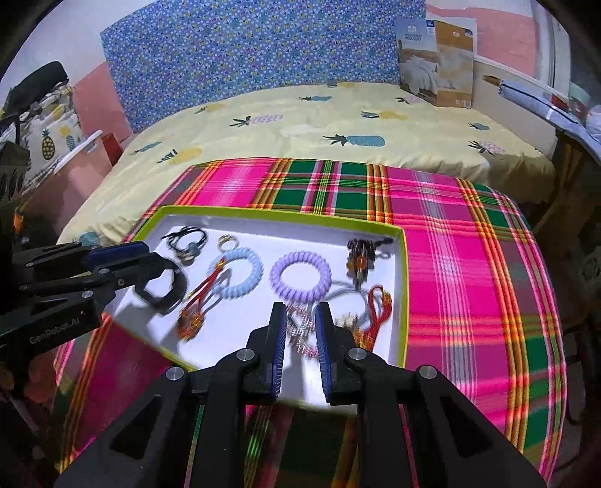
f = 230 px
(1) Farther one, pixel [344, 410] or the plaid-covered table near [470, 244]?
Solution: the plaid-covered table near [470, 244]
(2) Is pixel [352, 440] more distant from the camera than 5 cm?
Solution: yes
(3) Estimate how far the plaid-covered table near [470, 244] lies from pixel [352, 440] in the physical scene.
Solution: 22.5 cm
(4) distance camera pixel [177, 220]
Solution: 26.7 cm
